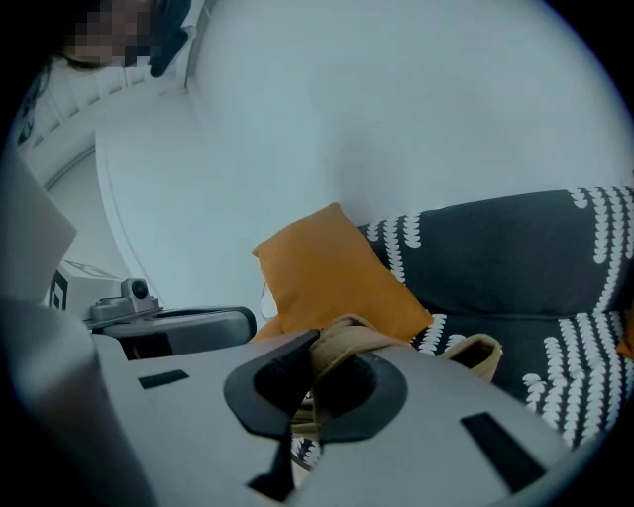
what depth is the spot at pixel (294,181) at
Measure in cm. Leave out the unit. 66.6
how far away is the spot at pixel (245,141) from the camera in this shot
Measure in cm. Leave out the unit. 75.0
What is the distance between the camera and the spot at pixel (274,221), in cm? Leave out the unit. 91.0
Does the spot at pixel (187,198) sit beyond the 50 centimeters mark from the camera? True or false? true
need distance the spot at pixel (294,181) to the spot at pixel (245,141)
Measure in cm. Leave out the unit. 51.2
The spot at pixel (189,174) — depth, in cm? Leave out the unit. 91.0
